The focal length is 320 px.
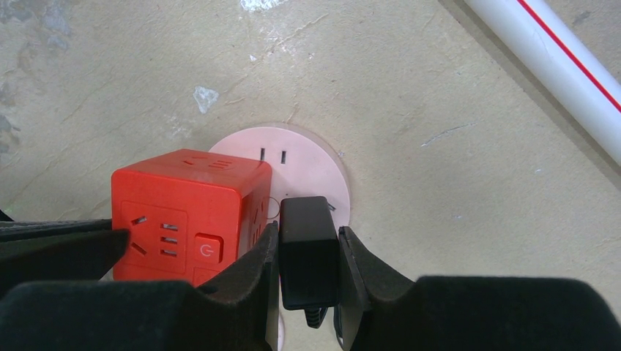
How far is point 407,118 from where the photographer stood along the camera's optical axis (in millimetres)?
204

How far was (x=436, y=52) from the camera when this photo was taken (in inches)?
7.64

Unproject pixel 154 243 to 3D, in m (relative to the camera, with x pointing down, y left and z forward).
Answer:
(0.028, 0.072, 0.139)

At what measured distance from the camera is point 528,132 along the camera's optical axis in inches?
7.89

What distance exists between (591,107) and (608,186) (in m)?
0.07

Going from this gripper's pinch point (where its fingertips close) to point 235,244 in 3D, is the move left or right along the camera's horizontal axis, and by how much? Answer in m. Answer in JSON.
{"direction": "left", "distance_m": 0.033}

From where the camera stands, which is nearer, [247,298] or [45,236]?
[247,298]

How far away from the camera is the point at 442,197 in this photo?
21.4 cm

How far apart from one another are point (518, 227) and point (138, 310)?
0.24 metres

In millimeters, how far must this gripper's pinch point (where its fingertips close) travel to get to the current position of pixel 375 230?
87

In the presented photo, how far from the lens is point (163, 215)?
13.6 centimetres

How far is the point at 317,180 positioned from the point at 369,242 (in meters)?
0.06

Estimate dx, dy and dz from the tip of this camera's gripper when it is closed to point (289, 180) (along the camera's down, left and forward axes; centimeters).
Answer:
(-2.6, 1.5, 5.7)

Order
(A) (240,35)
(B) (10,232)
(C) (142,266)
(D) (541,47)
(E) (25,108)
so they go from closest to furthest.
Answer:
(B) (10,232)
(C) (142,266)
(D) (541,47)
(A) (240,35)
(E) (25,108)

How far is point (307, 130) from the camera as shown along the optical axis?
21.1 centimetres

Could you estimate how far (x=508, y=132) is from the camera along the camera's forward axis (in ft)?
0.66

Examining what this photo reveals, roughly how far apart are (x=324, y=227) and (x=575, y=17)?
195 mm

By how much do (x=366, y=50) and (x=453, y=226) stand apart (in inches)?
5.16

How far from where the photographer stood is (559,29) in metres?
0.16

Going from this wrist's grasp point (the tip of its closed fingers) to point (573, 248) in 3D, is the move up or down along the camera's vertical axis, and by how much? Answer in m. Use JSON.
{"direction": "down", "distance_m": 0.021}

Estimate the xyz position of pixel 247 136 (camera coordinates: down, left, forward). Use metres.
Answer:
(-0.028, 0.044, 0.203)

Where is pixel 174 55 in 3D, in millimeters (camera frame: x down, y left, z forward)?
(-82, 93, 207)

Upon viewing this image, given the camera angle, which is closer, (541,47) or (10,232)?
(10,232)

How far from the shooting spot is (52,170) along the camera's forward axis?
23.3 centimetres

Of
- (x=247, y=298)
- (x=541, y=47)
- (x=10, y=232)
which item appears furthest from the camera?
(x=541, y=47)

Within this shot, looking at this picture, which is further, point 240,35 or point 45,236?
point 240,35

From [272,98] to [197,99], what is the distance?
0.05 m
